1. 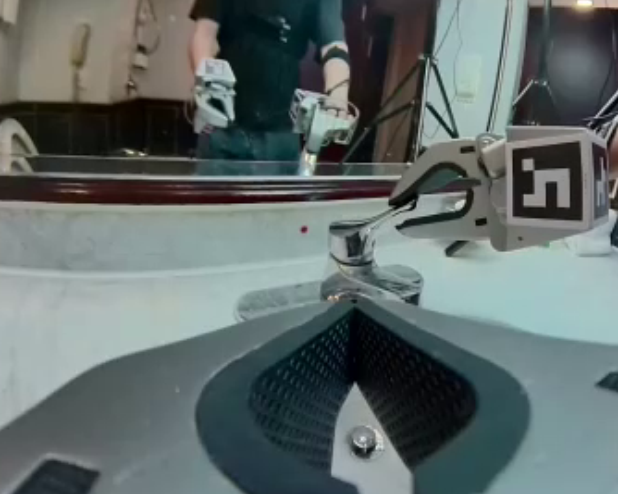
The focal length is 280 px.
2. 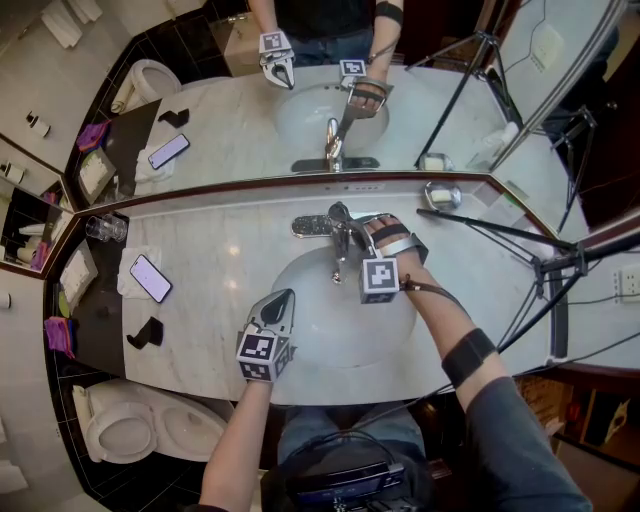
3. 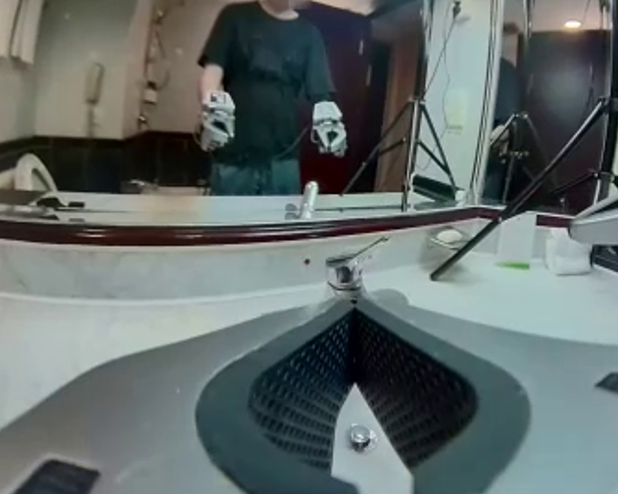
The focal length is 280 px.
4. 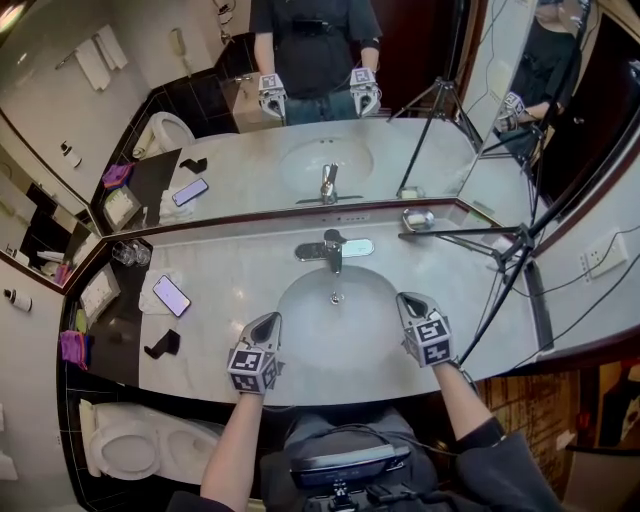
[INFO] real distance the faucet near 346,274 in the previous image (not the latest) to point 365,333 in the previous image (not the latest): 31.8 cm
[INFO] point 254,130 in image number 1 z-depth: 94.4 cm
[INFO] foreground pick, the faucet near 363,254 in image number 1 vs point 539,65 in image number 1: the faucet near 363,254 in image number 1
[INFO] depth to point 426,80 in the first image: 63.8 cm
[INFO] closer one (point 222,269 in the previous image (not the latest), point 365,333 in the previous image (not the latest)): point 365,333 in the previous image (not the latest)
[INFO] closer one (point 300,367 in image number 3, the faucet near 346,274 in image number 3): point 300,367 in image number 3
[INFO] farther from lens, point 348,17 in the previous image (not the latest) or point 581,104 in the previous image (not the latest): point 348,17 in the previous image (not the latest)
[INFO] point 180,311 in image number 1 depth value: 32.9 cm
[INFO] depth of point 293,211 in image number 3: 67.2 cm
